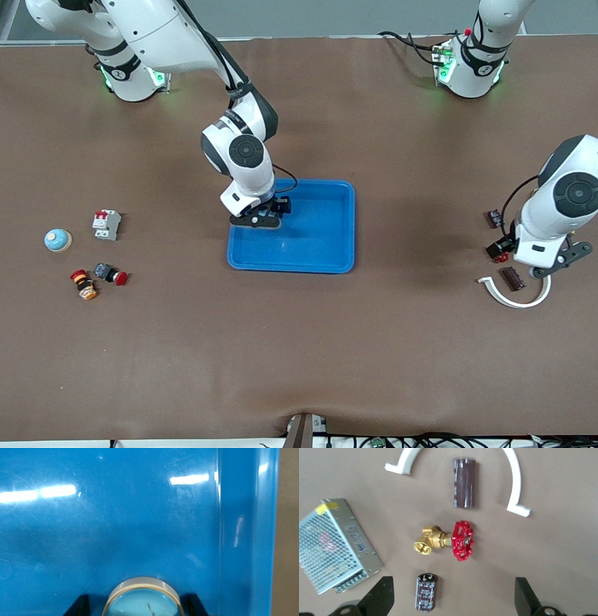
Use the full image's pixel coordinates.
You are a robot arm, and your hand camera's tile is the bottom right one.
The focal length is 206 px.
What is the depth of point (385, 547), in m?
0.323
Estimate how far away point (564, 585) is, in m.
0.271
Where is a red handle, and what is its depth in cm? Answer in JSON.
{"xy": [455, 541], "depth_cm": 24.3}
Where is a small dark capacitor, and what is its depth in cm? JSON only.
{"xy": [426, 593], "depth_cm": 28.8}
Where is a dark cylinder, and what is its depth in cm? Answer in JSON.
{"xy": [464, 484], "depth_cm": 25.5}
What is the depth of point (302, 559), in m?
0.316
